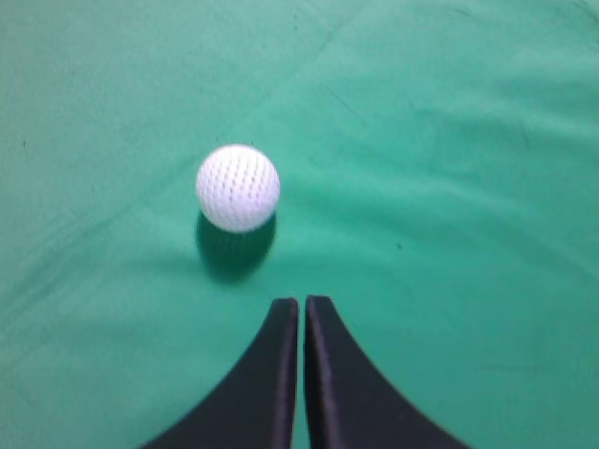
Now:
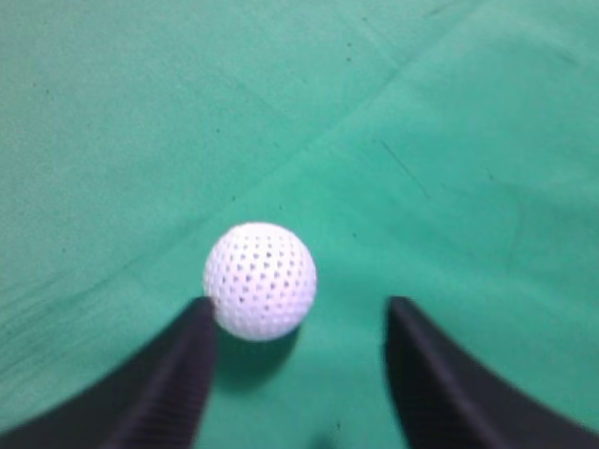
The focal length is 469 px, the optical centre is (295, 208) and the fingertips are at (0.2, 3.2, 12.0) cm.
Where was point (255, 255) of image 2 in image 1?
[227, 167]
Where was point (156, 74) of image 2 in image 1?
[152, 52]
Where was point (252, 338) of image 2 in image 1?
[233, 229]
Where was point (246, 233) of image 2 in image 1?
[223, 153]
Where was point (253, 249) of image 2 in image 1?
[226, 164]
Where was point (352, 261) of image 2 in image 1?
[310, 178]
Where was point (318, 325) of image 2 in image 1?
[289, 228]
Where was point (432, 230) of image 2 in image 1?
[369, 149]
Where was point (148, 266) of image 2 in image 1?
[157, 195]
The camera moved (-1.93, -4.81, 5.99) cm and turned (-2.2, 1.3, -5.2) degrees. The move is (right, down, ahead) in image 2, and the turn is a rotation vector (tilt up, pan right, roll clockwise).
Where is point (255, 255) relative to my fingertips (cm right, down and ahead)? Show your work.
Match in image 1: (227, 167)
Lens distortion: small
With the camera's turn undone = (227, 167) rotated by (2.2, -1.3, 5.2) degrees = (221, 142)
Shift in y = 142 − 255 = -113 px
Pixels from centre = 142 − 208 = -66 px
Depth = (focal length × move down − pixels from centre × move ahead) / shift = (469 × (-4.81) − (-66) × 5.99) / (-113) = (-2255.89 − (-395.34)) / (-113) = -1860.55 / (-113) = 16.5 cm
Right of the camera = (x − centre x) × depth / focal length = (255 − 295) × 16.5 / 469 = -1.4 cm
Down from the camera = (y − centre y) × depth / focal length = (255 − 208) × 16.5 / 469 = 1.7 cm
Offset = (right, down, depth) − fingertips = (-1.4, 1.7, 16.5) − (0.2, 3.2, 12.0) = (-1.6, -1.5, 4.5) cm
Would the fingertips close on that exact spot? no
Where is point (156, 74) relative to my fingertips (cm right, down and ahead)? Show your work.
Match in image 1: (152, 52)
Lens distortion: small
With the camera's turn undone = (152, 52) rotated by (2.2, -1.3, 5.2) degrees = (154, 17)
Shift in y = 17 − 74 = -57 px
Pixels from centre = 17 − 208 = -191 px
Depth = (focal length × move down − pixels from centre × move ahead) / shift = (469 × (-4.81) − (-191) × 5.99) / (-57) = (-2255.89 − (-1144.09)) / (-57) = -1111.8 / (-57) = 19.5 cm
Right of the camera = (x − centre x) × depth / focal length = (156 − 295) × 19.5 / 469 = -5.8 cm
Down from the camera = (y − centre y) × depth / focal length = (74 − 208) × 19.5 / 469 = -5.6 cm
Offset = (right, down, depth) − fingertips = (-5.8, -5.6, 19.5) − (0.2, 3.2, 12.0) = (-6.0, -8.8, 7.5) cm
Would the fingertips close on that exact spot? no
